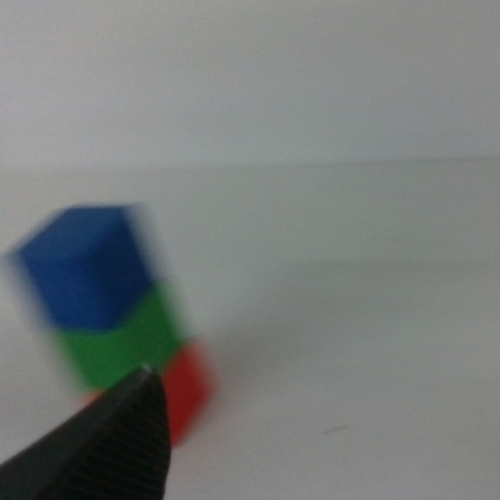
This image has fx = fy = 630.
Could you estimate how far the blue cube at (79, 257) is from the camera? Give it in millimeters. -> 318 millimeters
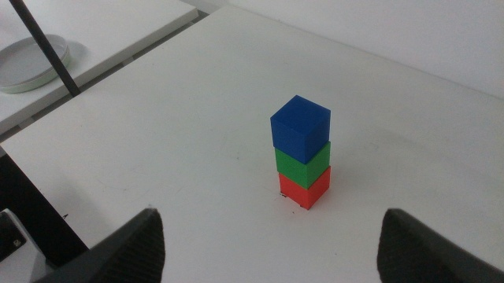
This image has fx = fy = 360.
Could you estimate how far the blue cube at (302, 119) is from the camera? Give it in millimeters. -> 397 millimeters
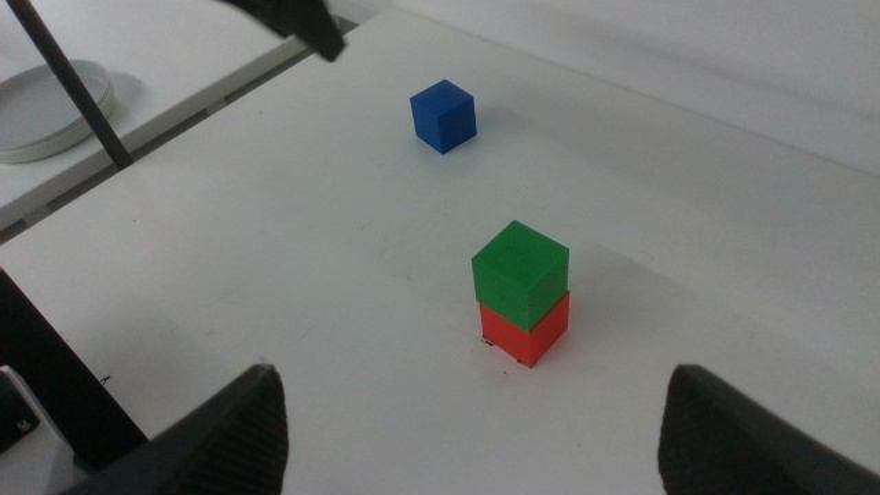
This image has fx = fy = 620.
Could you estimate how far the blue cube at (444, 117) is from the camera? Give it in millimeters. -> 656 millimeters
